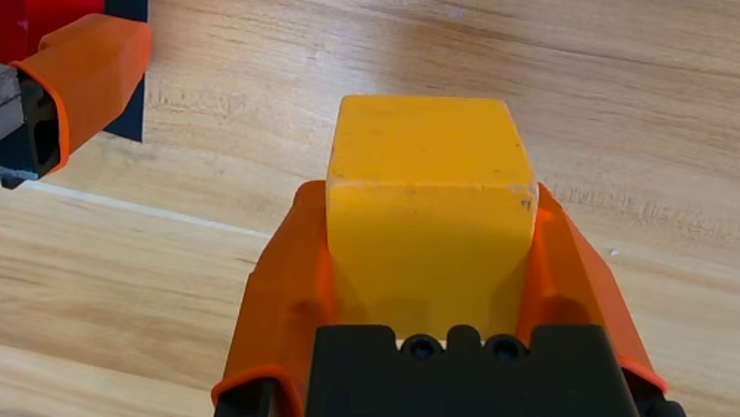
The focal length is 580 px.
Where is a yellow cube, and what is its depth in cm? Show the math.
Pixel: (432, 191)
Edges: (327, 214), (533, 220)
Size in the image = √((533 − 327)² + (220 − 214)²) = 206 px
Actual size ≈ 4.0 cm
Distance from the camera = focal length × actual size ÷ size in the image = 580 × 4.0 ÷ 206 = 11.3 cm
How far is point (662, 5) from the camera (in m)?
0.18
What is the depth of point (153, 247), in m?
0.24
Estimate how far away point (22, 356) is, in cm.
26.8
